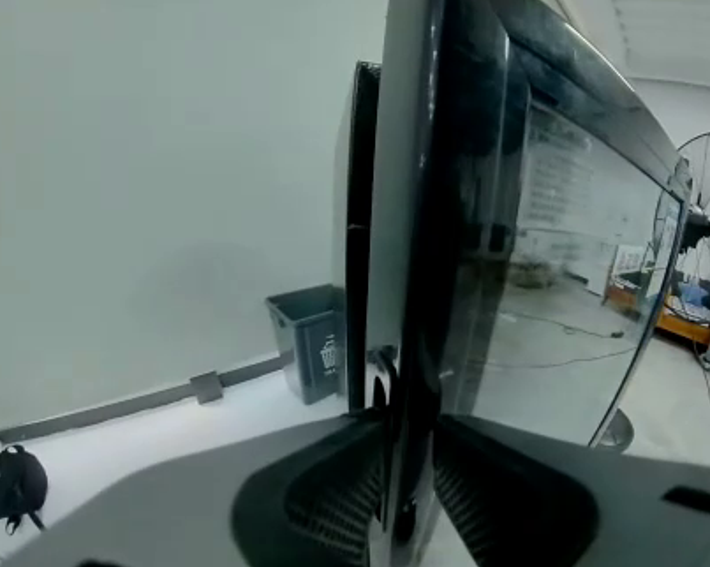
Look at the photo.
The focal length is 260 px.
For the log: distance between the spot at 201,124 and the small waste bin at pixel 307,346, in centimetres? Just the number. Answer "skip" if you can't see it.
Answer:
54.3
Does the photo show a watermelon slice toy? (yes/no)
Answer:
No.
